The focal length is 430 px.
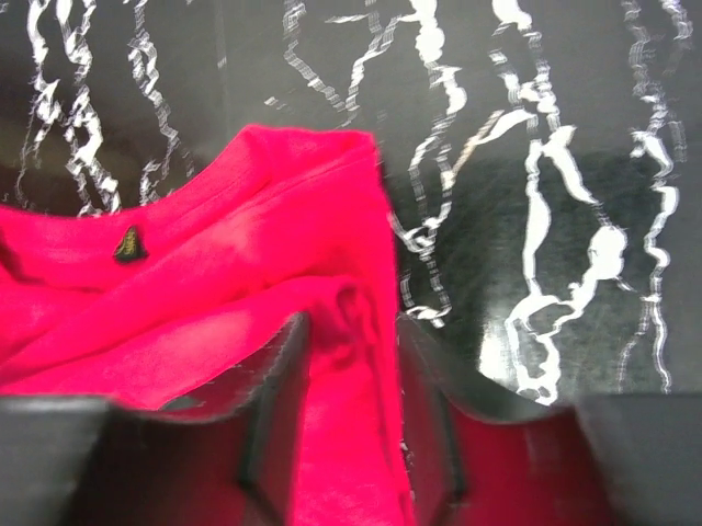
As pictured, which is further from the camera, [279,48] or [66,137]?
[66,137]

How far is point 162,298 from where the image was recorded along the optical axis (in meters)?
0.186

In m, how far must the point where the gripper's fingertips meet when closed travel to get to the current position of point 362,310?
0.023

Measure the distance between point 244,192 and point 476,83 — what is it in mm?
107

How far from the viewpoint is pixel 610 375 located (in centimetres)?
16.8

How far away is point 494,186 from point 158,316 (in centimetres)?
15.3

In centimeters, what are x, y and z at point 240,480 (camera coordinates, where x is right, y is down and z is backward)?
(-1.6, 3.0, -6.1)

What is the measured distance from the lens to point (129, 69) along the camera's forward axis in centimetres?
20.6

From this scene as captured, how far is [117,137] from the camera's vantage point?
8.22 inches

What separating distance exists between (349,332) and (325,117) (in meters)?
0.093

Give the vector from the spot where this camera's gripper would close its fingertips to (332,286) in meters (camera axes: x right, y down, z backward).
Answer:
(-0.007, -0.012, -0.019)

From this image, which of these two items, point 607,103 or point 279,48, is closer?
point 607,103

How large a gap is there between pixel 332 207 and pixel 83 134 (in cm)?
13.8

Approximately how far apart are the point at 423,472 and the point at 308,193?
120 mm

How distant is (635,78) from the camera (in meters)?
0.162

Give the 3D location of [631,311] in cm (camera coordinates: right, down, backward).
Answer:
(10.7, 1.7, -16.6)

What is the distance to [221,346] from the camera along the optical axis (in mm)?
172

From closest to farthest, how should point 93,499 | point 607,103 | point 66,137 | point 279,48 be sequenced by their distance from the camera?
point 93,499
point 607,103
point 279,48
point 66,137

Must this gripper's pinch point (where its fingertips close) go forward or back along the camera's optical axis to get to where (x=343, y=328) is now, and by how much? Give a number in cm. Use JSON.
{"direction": "forward", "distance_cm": 1.9}

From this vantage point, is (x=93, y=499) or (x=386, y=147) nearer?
(x=93, y=499)

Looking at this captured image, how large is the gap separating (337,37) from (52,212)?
0.551 ft

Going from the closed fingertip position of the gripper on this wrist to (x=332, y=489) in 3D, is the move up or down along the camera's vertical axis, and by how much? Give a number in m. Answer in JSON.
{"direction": "down", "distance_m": 0.068}

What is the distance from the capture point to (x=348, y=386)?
0.552 feet

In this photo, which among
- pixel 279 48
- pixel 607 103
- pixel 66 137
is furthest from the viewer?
pixel 66 137

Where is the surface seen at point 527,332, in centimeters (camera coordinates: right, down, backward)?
(7.0, 2.6, -17.4)

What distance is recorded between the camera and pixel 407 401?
11.4 cm

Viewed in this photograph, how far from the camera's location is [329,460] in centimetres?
16.8
